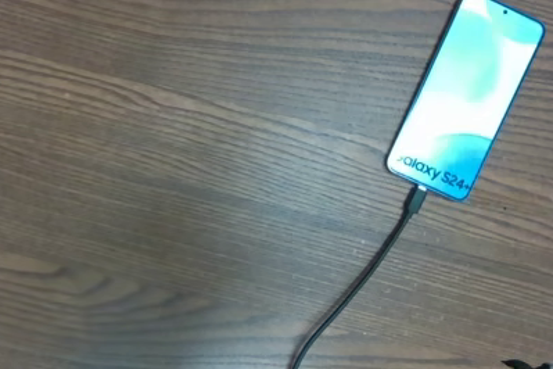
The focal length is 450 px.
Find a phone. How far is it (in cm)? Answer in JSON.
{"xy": [487, 52], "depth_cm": 36.2}
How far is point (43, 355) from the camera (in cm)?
38.5
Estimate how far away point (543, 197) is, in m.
0.385
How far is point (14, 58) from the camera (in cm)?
35.9
